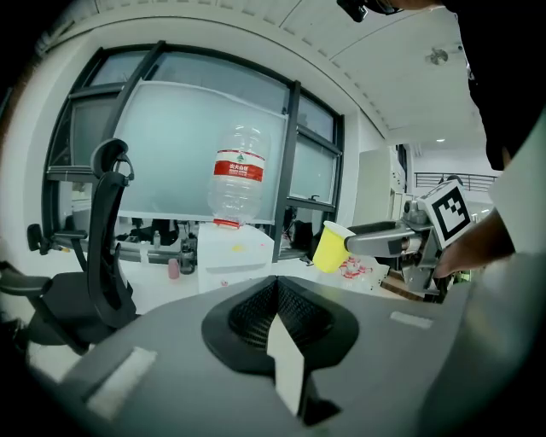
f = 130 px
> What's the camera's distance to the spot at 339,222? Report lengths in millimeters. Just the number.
1654
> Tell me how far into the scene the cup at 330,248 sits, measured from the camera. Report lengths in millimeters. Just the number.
200
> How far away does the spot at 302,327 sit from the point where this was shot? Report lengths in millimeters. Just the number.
74
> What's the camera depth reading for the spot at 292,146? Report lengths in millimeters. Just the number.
1233
